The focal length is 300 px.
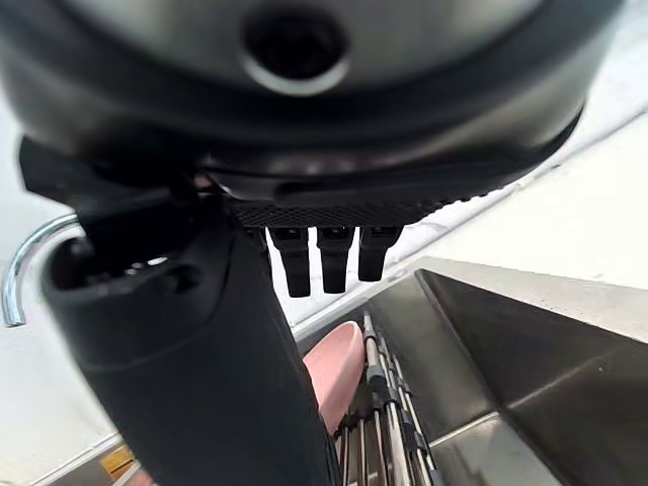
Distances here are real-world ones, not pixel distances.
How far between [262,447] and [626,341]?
0.452ft

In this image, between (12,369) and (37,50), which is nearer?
(37,50)

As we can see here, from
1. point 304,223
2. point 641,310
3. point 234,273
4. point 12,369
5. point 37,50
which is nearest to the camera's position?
point 37,50

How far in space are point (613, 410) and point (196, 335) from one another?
0.593 ft

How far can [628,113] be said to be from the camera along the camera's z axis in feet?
1.504

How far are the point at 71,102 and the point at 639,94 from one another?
0.705 m

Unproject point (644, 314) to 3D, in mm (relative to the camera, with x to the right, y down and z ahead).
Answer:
(123, 23, 115)

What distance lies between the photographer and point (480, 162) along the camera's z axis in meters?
0.058

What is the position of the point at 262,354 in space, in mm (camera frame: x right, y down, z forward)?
(-13, 21, 64)

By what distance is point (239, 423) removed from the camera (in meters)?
0.061

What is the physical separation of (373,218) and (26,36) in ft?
0.234

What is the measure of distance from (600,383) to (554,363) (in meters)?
0.029

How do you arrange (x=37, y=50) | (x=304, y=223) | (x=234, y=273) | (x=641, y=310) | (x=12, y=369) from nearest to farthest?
(x=37, y=50) → (x=234, y=273) → (x=304, y=223) → (x=641, y=310) → (x=12, y=369)

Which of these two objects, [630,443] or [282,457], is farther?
[630,443]

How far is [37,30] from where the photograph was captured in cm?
3.7

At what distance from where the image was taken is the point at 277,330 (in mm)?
69

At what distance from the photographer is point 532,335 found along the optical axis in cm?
17.2

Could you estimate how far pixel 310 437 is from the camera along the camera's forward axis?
0.076m

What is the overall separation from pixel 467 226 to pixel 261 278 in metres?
0.510

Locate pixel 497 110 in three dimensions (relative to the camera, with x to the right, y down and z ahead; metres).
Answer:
(0.028, -0.023, 0.048)

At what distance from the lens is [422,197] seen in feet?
0.221

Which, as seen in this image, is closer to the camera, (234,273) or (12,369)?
(234,273)

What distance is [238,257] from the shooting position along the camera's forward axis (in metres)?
0.060
